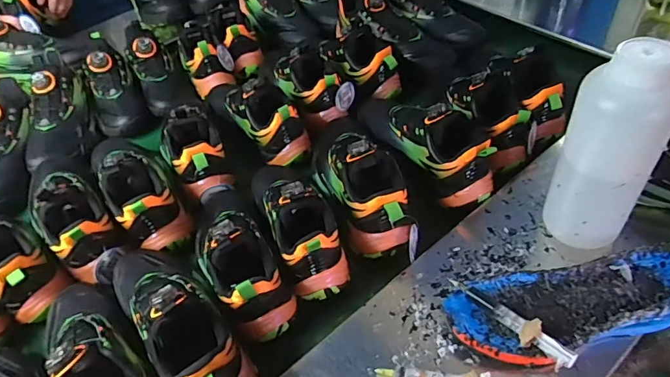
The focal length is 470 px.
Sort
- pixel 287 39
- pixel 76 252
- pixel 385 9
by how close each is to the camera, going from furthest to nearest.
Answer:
pixel 287 39 → pixel 385 9 → pixel 76 252

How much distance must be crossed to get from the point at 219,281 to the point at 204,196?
0.677 ft

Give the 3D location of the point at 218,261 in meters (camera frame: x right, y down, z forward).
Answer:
(-0.130, 0.082, 0.530)

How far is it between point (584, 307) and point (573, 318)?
18mm

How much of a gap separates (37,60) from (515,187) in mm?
845

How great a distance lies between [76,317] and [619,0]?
1136 millimetres

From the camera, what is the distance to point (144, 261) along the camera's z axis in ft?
2.012

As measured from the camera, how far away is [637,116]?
0.421 meters

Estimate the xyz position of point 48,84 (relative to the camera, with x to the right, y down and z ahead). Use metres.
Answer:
(-0.505, -0.183, 0.851)

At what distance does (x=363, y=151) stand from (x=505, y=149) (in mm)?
219

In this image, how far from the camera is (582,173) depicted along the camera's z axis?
48.7 centimetres

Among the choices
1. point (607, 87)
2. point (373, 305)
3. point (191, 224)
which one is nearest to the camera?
point (607, 87)

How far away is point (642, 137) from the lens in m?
0.438

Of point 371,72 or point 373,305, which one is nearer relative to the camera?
point 373,305

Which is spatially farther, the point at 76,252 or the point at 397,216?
the point at 76,252

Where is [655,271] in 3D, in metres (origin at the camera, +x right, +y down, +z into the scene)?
(0.355, 0.092, 0.499)

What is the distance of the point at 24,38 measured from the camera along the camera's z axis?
97.3cm

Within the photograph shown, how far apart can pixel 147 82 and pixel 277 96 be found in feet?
0.999

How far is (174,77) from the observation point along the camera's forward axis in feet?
3.084

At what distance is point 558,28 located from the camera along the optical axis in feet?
3.543

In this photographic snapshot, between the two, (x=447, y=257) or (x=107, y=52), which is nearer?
(x=447, y=257)

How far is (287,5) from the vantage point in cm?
103.3

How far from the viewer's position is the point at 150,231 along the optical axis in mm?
652
